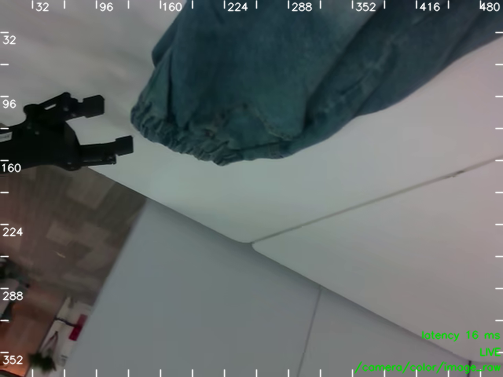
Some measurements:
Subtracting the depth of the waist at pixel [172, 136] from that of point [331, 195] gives 8.0 centimeters.
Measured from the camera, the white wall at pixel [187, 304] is 83.0 centimeters away.
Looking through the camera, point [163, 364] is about 78.5 centimeters away.
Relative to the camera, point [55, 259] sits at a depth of 465.6 centimeters.
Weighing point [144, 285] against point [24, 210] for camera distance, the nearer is point [144, 285].
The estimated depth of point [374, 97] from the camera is 39.9 centimeters.
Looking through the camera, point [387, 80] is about 36.6 centimeters away.
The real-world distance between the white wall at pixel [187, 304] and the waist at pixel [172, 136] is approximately 40.4 centimeters.
